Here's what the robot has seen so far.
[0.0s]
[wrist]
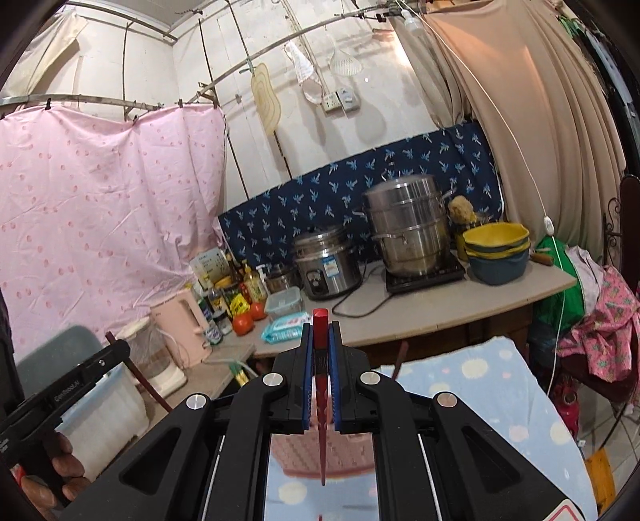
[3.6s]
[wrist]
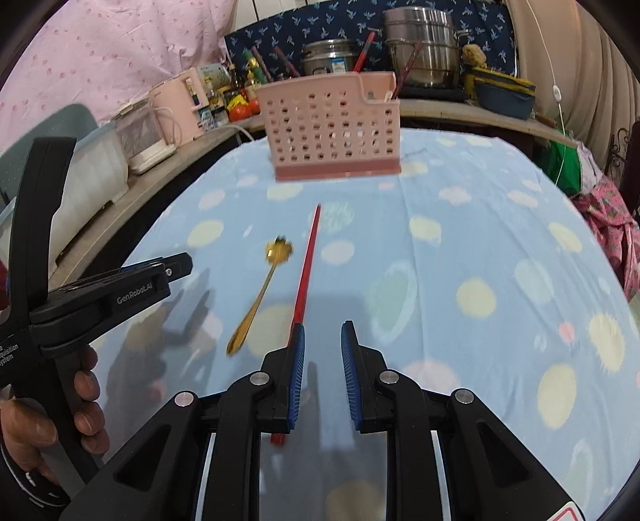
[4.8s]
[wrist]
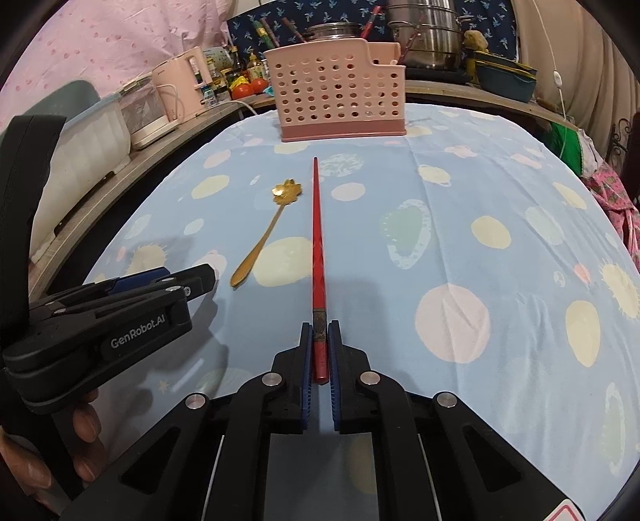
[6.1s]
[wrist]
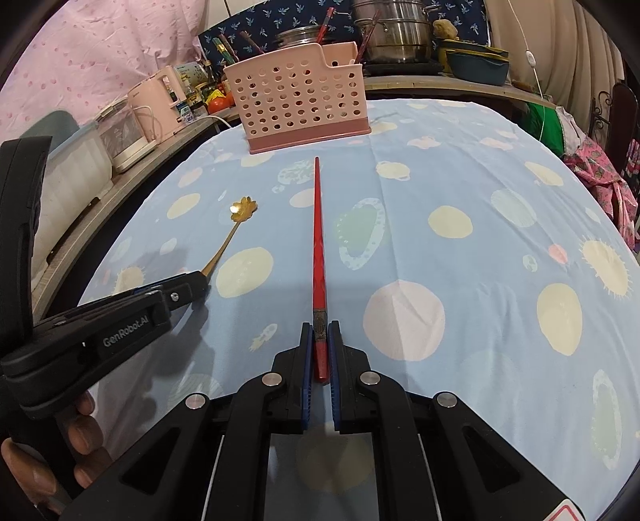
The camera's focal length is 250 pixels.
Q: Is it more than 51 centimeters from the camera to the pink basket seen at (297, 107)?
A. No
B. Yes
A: A. No
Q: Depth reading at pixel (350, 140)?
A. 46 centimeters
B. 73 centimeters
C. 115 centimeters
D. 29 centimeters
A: D. 29 centimeters
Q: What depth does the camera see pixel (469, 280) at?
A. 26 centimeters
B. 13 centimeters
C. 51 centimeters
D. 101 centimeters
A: B. 13 centimeters
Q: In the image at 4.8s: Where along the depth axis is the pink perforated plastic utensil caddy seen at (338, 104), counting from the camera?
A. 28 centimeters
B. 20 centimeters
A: A. 28 centimeters
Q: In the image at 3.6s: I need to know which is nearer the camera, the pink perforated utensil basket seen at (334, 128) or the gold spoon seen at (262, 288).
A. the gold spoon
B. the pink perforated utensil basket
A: A. the gold spoon
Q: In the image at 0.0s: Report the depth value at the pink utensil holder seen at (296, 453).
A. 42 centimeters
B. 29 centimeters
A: B. 29 centimeters
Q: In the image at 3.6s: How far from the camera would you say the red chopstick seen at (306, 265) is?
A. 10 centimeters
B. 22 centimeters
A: B. 22 centimeters
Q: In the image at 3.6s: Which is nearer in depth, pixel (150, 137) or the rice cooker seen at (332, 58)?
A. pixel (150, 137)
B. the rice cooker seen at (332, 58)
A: A. pixel (150, 137)
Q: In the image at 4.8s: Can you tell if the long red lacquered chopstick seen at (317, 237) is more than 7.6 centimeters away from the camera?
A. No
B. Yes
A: B. Yes
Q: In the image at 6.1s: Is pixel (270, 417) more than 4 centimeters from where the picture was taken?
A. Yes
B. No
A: A. Yes
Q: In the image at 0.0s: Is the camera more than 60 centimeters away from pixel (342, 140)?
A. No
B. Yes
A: B. Yes
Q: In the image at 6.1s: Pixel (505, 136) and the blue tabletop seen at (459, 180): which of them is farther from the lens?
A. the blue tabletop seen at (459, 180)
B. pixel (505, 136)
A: B. pixel (505, 136)
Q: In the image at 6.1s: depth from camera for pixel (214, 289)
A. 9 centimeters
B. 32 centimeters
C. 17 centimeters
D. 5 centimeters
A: C. 17 centimeters
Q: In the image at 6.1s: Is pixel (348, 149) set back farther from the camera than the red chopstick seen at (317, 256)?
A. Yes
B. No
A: A. Yes
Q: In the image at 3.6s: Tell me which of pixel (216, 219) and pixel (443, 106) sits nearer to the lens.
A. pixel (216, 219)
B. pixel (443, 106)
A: A. pixel (216, 219)
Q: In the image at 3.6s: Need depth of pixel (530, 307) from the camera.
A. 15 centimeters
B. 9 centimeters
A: A. 15 centimeters
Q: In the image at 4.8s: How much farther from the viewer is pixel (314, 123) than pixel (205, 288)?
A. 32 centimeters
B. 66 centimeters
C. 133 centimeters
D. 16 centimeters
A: D. 16 centimeters
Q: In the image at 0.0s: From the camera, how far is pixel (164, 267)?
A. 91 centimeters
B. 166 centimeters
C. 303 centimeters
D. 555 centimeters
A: A. 91 centimeters
